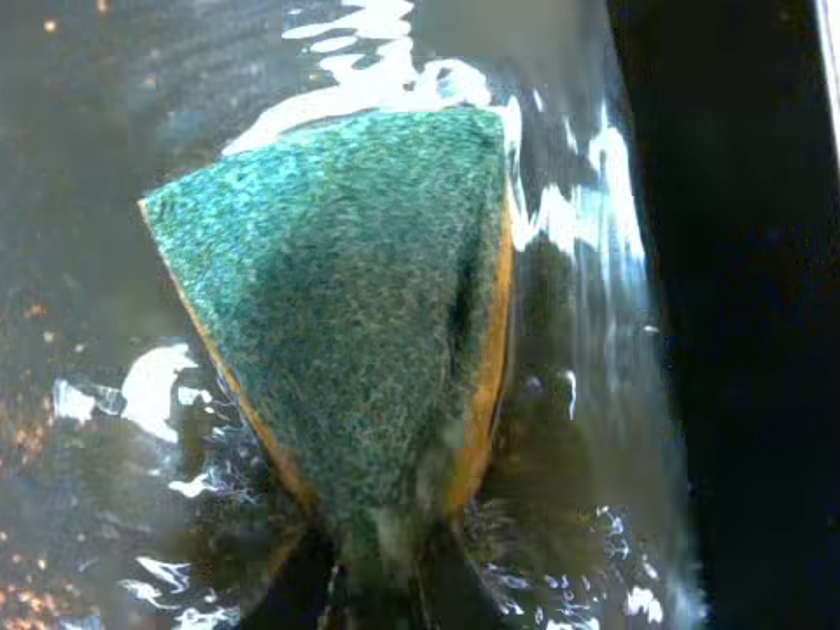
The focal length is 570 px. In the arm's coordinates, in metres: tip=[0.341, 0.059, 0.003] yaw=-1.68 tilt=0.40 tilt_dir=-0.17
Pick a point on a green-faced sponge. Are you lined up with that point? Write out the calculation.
Green-faced sponge: pixel (343, 315)
Going straight down, the gripper lands at: (372, 505)
Offset right in the image ≈ -0.005 m
Offset up in the image ≈ 0.035 m
Image right, in the arm's axes = (cos(yaw), sin(yaw)) = (cos(-1.68), sin(-1.68)) = (-0.109, -0.994)
Image up, in the arm's axes = (-sin(yaw), cos(yaw)) = (0.994, -0.109)
Move = offset right × image right + offset up × image up = -0.005 × (-0.109, -0.994) + 0.035 × (0.994, -0.109) = (0.035, 0.001) m
New position = tip + move = (0.341, 0.059) + (0.035, 0.001) = (0.376, 0.060) m
Distance to move = √(0.035² + 0.001²) = 0.035 m
Lined up (within 0.02 m)? 0.035 ≥ 0.02, so no
